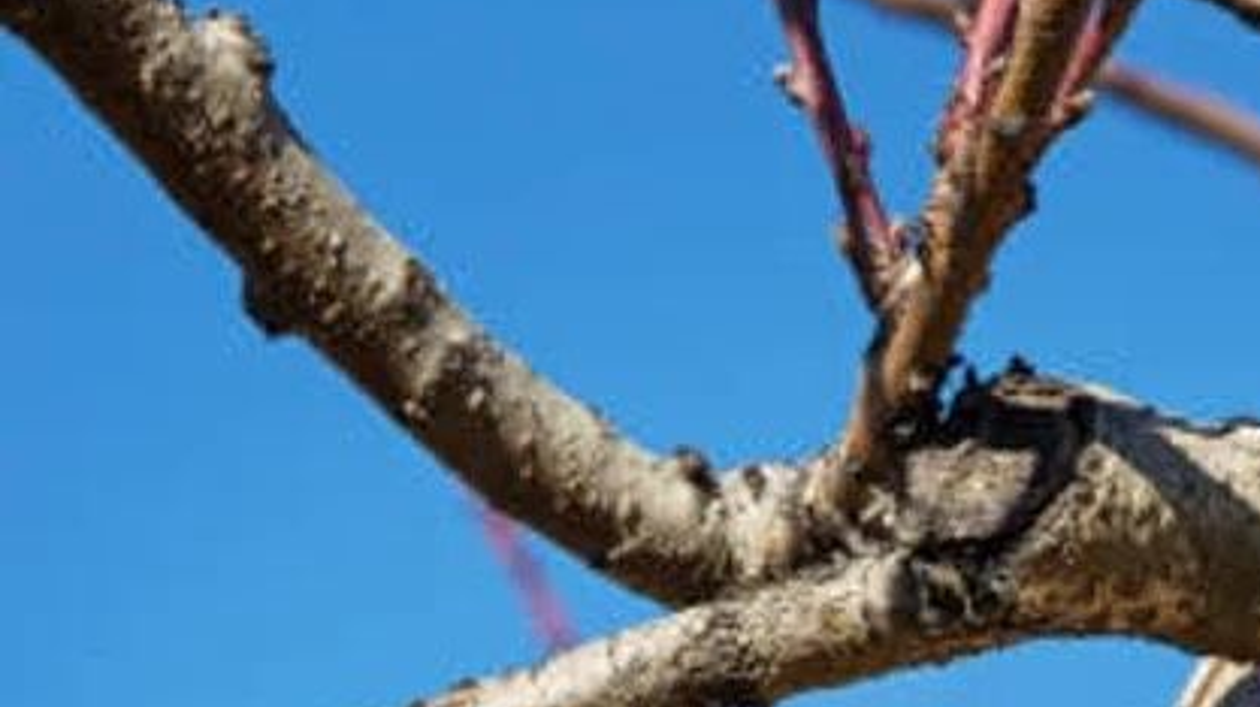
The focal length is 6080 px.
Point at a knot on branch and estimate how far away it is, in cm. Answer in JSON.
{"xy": [992, 457], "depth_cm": 77.4}
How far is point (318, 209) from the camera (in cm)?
78.3
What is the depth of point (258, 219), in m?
0.779
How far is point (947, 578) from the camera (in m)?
0.772
